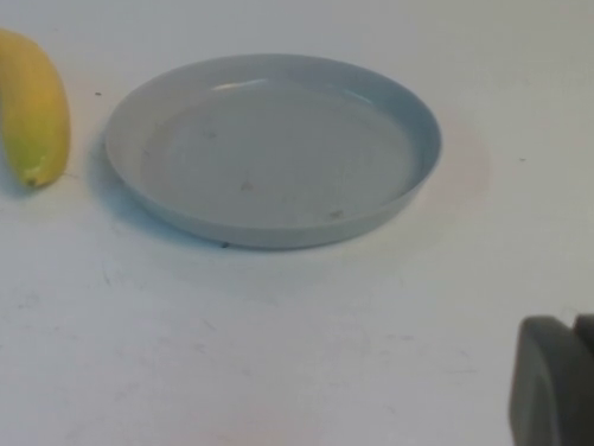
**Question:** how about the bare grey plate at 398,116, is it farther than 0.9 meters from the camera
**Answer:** No

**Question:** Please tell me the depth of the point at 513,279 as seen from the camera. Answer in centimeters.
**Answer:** Roughly 35.1 centimeters.

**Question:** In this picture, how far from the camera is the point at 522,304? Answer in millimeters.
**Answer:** It's about 338 millimeters away.

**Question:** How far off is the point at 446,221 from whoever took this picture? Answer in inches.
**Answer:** Approximately 15.2 inches.

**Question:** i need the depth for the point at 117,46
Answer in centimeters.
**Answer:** Somewhere near 54.5 centimeters.

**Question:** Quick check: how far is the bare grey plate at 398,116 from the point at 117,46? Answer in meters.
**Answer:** Just about 0.227 meters.

